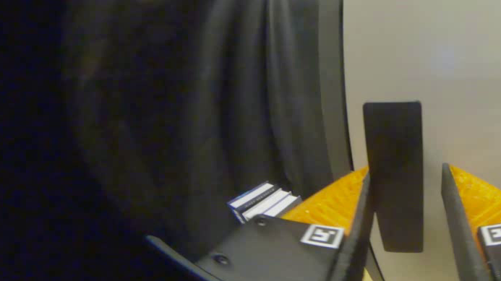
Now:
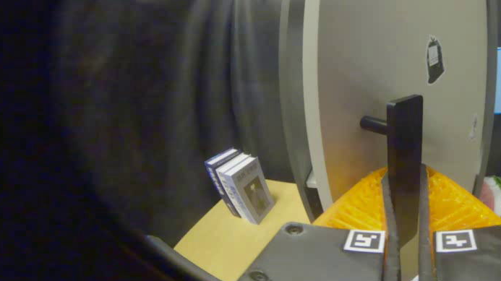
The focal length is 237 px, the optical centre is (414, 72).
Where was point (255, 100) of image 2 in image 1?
[298, 115]
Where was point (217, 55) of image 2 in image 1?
[247, 62]
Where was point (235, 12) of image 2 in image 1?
[269, 8]
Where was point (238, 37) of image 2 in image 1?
[273, 38]
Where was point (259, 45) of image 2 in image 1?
[301, 47]
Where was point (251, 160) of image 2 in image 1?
[292, 200]
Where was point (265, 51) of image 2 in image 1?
[309, 54]
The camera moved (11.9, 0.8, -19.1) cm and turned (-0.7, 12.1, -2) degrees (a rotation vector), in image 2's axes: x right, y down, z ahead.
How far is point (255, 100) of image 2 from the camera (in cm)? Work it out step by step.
Same point in image 1: (298, 115)
Lens distortion: too large to triangulate
Depth ≈ 79.1 cm
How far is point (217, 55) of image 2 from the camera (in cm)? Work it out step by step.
Same point in image 1: (247, 62)
Lens distortion: too large to triangulate
Depth ≈ 71.0 cm
